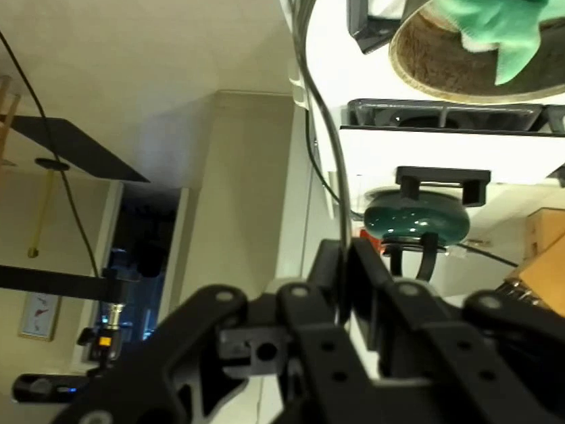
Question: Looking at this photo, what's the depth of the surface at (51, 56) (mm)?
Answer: 2575 mm

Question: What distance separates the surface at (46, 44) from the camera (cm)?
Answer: 246.2 cm

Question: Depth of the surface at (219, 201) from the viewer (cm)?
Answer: 265.1 cm

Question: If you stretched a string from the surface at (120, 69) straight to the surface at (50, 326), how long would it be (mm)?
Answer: 3617 mm

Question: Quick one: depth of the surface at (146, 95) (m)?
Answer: 2.938 m

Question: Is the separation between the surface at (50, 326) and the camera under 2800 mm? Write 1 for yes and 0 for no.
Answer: 0

